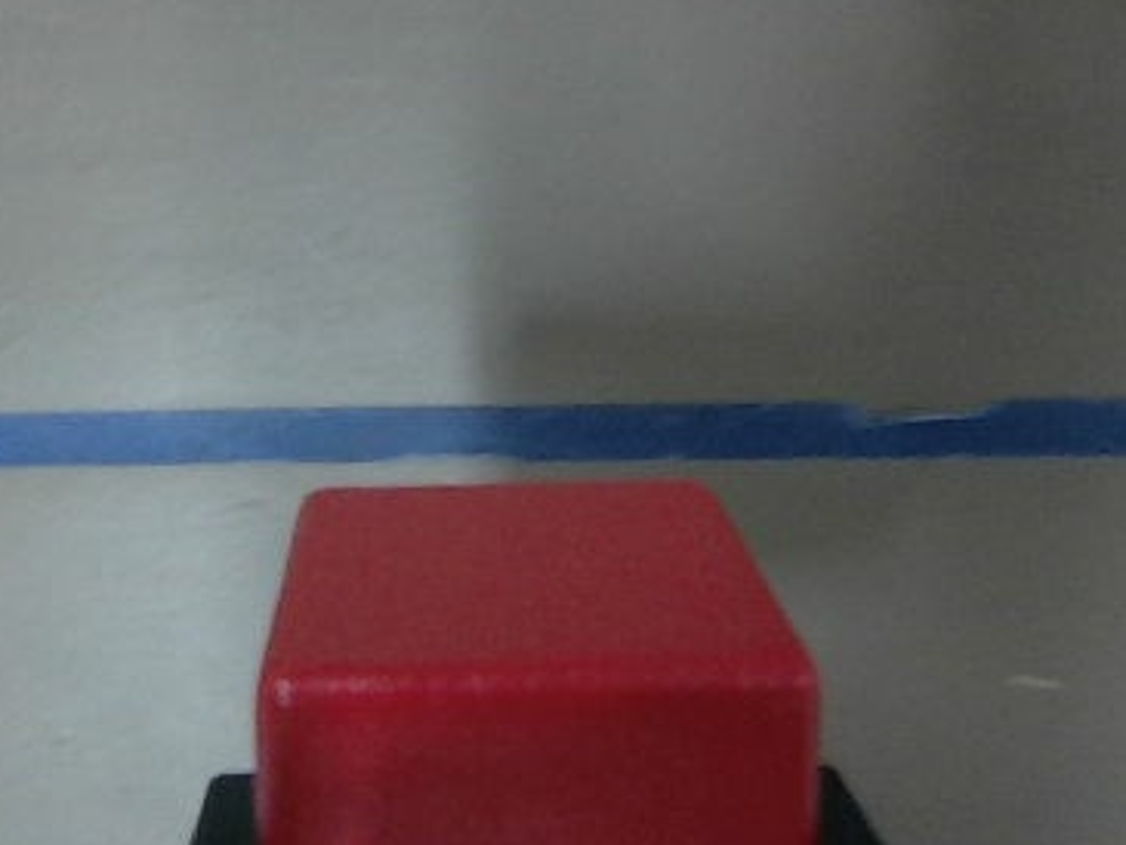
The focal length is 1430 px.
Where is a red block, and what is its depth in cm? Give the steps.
Pixel: (538, 692)
Opposite edges: (260, 775), (812, 775)
Apparent span = 812 - 260 = 552 px
Actual span ≈ 5.1 cm
Depth = focal length * actual span / apparent span = 1430 * 5.1 / 552 = 13.2 cm
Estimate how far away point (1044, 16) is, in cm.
22.9
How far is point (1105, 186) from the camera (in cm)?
23.2
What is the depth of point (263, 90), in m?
0.248
